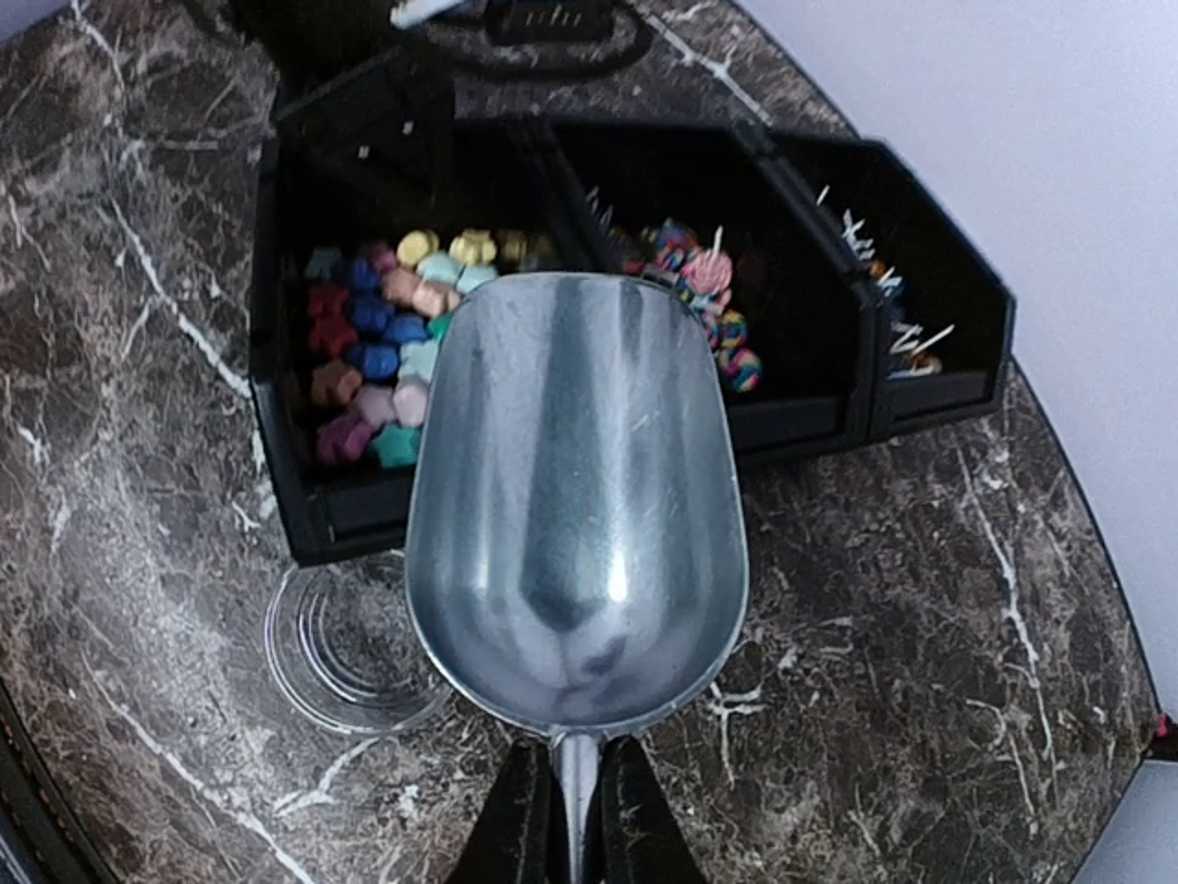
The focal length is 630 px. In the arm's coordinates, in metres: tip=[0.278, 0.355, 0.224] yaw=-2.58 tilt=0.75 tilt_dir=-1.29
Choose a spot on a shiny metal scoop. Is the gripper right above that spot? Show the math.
Shiny metal scoop: pixel (578, 553)
Going straight down, the gripper lands at: (573, 763)
Offset right in the image ≈ 0.002 m
Offset up in the image ≈ 0.035 m
Image right, in the arm's axes = (cos(yaw), sin(yaw)) = (cos(-2.58), sin(-2.58)) = (-0.846, -0.533)
Image up, in the arm's axes = (-sin(yaw), cos(yaw)) = (0.533, -0.846)
Move = offset right * image right + offset up * image up = 0.002 * (-0.846, -0.533) + 0.035 * (0.533, -0.846) = (0.017, -0.031) m
Goal = tip + move = (0.278, 0.355) + (0.017, -0.031) = (0.295, 0.324) m
Distance to move = sqrt(0.017^2 + (-0.031)^2) = 0.035 m
Lined up (within 0.02 m)? 0.035 >= 0.02, so no
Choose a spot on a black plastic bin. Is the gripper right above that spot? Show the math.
Black plastic bin: pixel (950, 284)
Going straight down, the gripper lands at: (573, 763)
Offset right in the image ≈ 0.255 m
Offset up in the image ≈ 0.197 m
Image right, in the arm's axes = (cos(yaw), sin(yaw)) = (cos(-2.58), sin(-2.58)) = (-0.846, -0.533)
Image up, in the arm's axes = (-sin(yaw), cos(yaw)) = (0.533, -0.846)
Move = offset right * image right + offset up * image up = 0.255 * (-0.846, -0.533) + 0.197 * (0.533, -0.846) = (-0.111, -0.303) m
Goal = tip + move = (0.278, 0.355) + (-0.111, -0.303) = (0.167, 0.052) m
Distance to move = sqrt((-0.111)^2 + (-0.303)^2) = 0.323 m
Lined up (within 0.02 m)? 0.323 >= 0.02, so no
